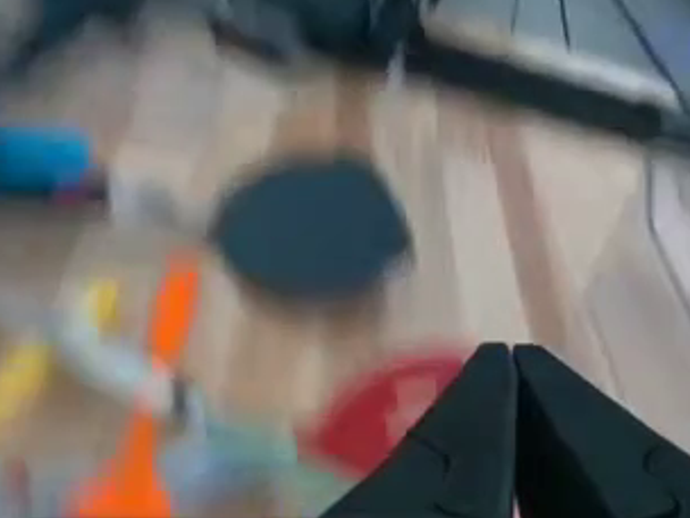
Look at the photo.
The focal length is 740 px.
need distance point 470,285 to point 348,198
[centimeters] About 9.7 cm apart.
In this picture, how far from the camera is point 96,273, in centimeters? It's roughly 39.9 cm from the lens.
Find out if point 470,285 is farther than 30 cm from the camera yes
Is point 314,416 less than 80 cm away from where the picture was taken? yes
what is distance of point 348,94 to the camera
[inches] It's about 24.1 in away.
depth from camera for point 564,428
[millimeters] Close to 72 mm.
